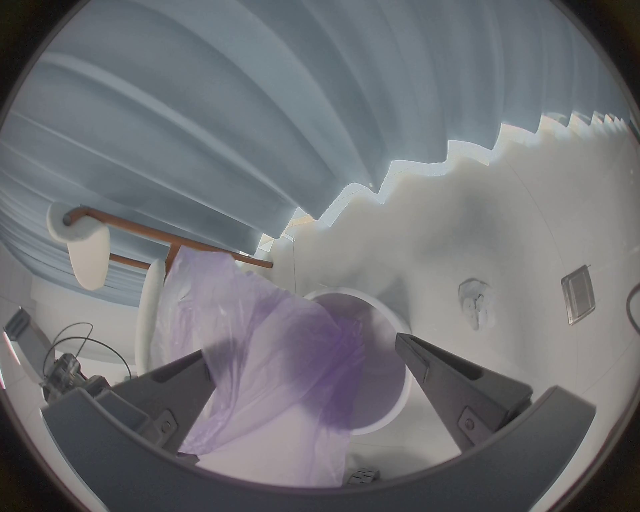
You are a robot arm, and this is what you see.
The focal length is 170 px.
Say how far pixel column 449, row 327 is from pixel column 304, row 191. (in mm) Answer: 536 mm
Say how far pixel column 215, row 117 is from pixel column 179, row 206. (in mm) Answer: 371 mm
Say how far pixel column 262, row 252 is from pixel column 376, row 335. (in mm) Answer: 608 mm
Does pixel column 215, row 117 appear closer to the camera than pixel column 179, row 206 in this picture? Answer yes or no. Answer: yes
